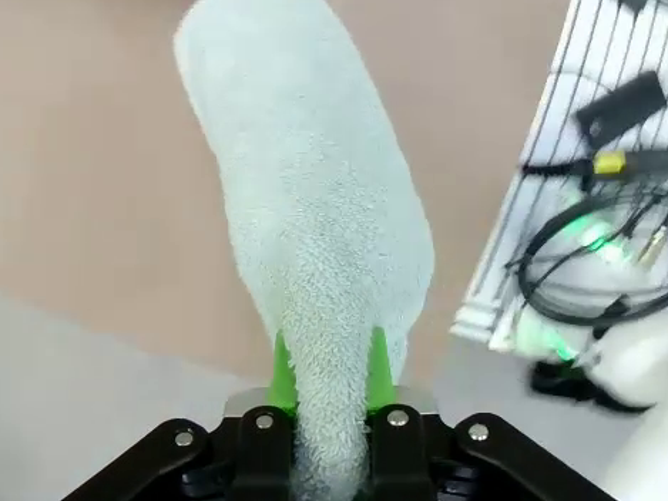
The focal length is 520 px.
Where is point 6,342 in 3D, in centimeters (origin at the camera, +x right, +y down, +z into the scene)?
(-114.3, 33.6, 153.5)

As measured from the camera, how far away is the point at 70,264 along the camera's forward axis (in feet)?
1.667

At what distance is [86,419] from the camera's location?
5.358 ft

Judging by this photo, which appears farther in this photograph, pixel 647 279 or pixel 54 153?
pixel 647 279

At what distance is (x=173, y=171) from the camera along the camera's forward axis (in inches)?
18.81

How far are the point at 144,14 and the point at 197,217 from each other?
0.672 feet

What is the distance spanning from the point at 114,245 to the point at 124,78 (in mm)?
171

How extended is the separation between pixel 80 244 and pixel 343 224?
43.9 cm

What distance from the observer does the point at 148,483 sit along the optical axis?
92 mm

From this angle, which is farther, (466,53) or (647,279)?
(647,279)

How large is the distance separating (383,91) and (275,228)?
13.41 inches

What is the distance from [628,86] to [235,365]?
603 mm

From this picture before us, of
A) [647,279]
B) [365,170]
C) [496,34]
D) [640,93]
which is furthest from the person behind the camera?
[647,279]

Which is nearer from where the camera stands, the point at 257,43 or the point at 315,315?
the point at 315,315

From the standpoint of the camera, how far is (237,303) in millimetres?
525

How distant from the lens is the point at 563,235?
2.064ft

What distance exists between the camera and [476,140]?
473mm

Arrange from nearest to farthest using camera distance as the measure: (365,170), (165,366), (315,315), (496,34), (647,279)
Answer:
(315,315) → (365,170) → (496,34) → (647,279) → (165,366)

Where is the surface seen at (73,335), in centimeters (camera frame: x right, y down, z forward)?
(-84.5, 28.4, 151.7)

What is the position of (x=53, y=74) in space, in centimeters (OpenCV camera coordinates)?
(-28.1, -17.4, 44.2)

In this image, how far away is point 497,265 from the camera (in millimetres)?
659

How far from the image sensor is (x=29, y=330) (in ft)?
4.980

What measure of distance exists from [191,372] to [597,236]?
129.1cm
